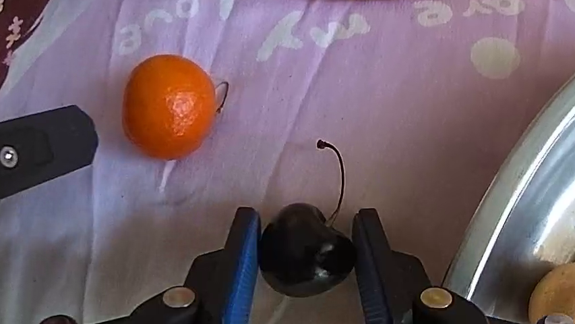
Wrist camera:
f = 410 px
Input: If the wrist camera were aimed at the dark cherry at (306, 257), which way should it pan to aim at the small orange tangerine at (170, 105), right or left?
Output: left
Input: Reading the photo row by row from the bottom, which of the small orange tangerine at (170, 105) or the dark cherry at (306, 257) would you reach first?
Output: the dark cherry
Input: Which way should the camera pan to bring the small orange tangerine at (170, 105) to the centre of the view, right or left?
Output: left
